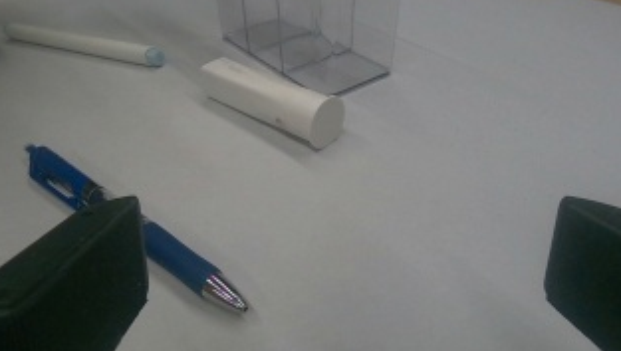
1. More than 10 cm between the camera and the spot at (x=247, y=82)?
yes
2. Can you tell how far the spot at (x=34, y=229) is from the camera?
Roughly 17.5 cm.
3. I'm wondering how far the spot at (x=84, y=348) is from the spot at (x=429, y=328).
About 10.8 cm, straight-line.
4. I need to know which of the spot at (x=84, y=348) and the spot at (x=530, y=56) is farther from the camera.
The farther one is the spot at (x=530, y=56).
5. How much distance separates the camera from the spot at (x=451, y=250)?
About 16.4 cm from the camera.
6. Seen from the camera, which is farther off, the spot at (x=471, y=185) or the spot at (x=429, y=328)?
The spot at (x=471, y=185) is further.
